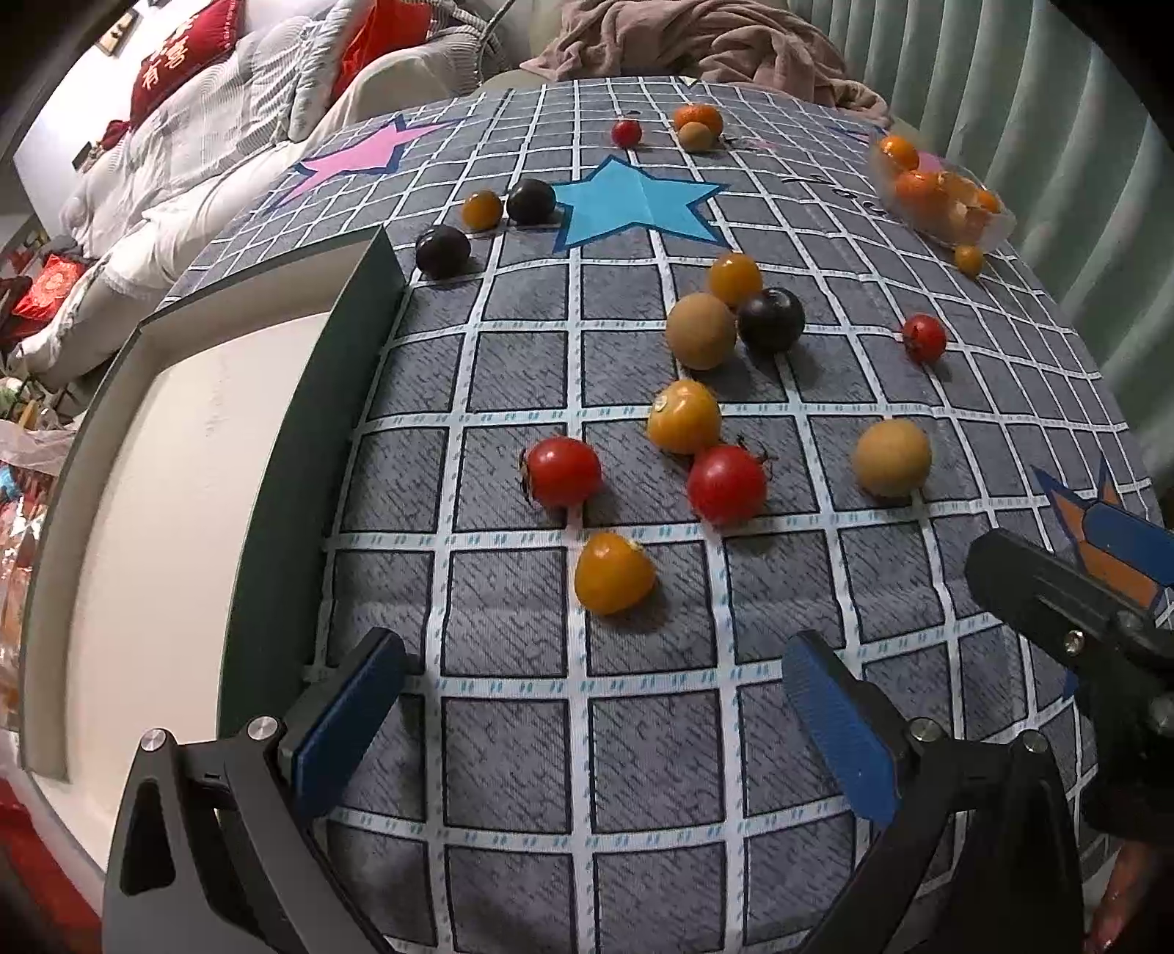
Input: If the orange fruit at pixel (613, 573) and the blue star were slid sideways until both sat on one line of sight from the camera, which would block the view of the other, the orange fruit at pixel (613, 573) or the blue star?
[1] the blue star [2] the orange fruit
Output: 2
Input: Gust hitting the dark plum on its outward-facing side: would it move right or left in the photo?
[1] left [2] right
Output: 1
Input: After spinning the image half a turn, is the dark plum on the left-hand side?
[1] yes [2] no
Output: 1
Input: Turn the image a quarter turn anticlockwise: which of the orange fruit at pixel (613, 573) or the blue star is then nearer the right-hand edge?
[1] the blue star [2] the orange fruit
Output: 2
